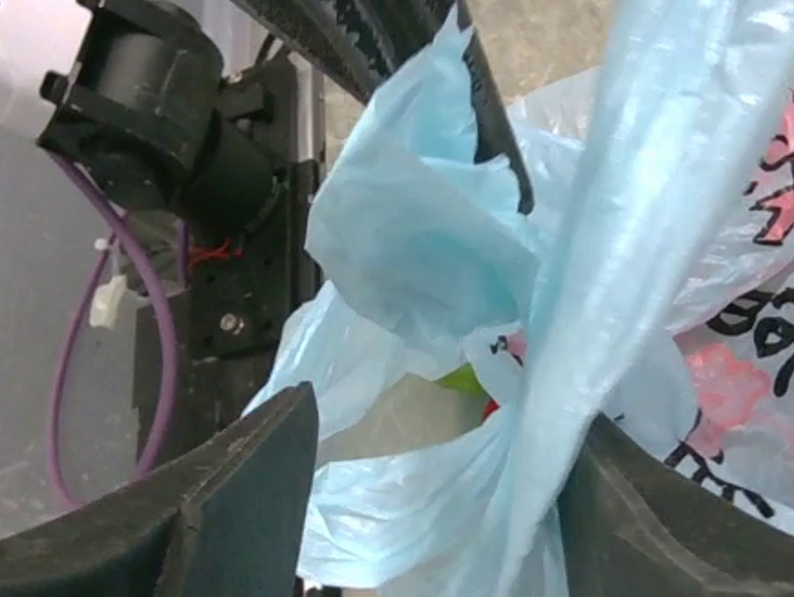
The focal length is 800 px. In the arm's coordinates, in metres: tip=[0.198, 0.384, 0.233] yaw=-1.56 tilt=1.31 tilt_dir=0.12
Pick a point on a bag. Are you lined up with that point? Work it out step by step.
Bag: pixel (551, 423)
Spot straight below the gripper: (647, 548)
Offset right in the image ≈ 0.030 m (measured in the arm's xy plane; from this camera angle, the point appears left of the landing spot)
Offset up in the image ≈ -0.012 m (measured in the arm's xy plane; from this camera angle, the point appears above the landing spot)
Image right, in the arm's axes = (cos(yaw), sin(yaw)) = (cos(-1.56), sin(-1.56)) = (0.011, -1.000)
Image up, in the arm's axes = (-sin(yaw), cos(yaw)) = (1.000, 0.011)
Move = offset right × image right + offset up × image up = 0.030 × (0.011, -1.000) + (-0.012) × (1.000, 0.011) = (-0.012, -0.030) m
New position = tip + move = (0.198, 0.384) + (-0.012, -0.030) = (0.186, 0.354) m
Distance to move = √((-0.012)² + (-0.030)²) = 0.032 m
Lined up (within 0.02 m)? 0.032 ≥ 0.02, so no
